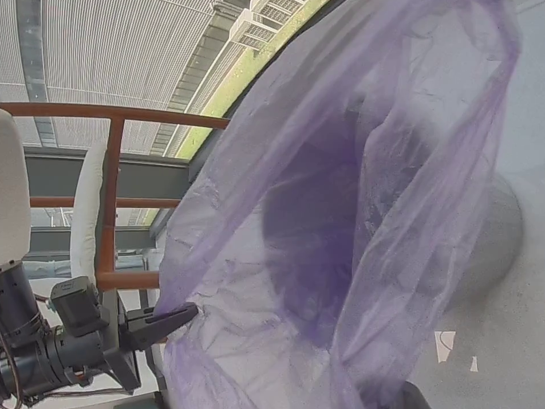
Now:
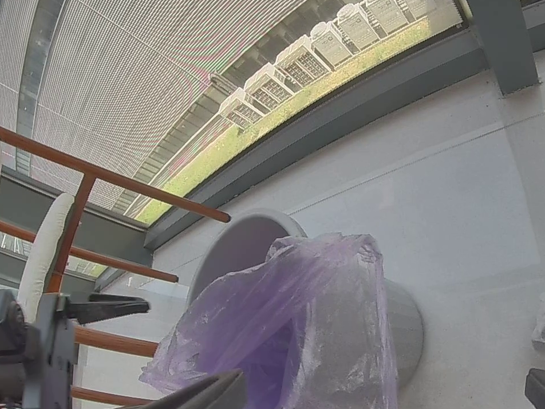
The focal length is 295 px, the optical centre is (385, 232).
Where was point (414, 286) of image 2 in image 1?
[502, 168]
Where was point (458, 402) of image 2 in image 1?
out of view
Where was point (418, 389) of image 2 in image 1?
[517, 278]
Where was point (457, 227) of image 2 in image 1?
out of view
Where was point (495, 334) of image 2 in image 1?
out of view
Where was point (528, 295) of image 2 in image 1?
out of view
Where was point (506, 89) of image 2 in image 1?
out of view
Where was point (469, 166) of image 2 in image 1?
out of view
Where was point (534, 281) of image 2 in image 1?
out of view
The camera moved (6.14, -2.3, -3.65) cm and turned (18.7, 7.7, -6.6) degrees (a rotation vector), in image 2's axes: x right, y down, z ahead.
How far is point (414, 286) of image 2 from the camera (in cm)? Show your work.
In image 1: (502, 168)
Lens distortion: too large to triangulate
Depth by eye ≈ 42.2 cm
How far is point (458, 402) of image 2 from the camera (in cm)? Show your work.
In image 1: out of view, so can't triangulate
Depth by eye ≈ 33.7 cm
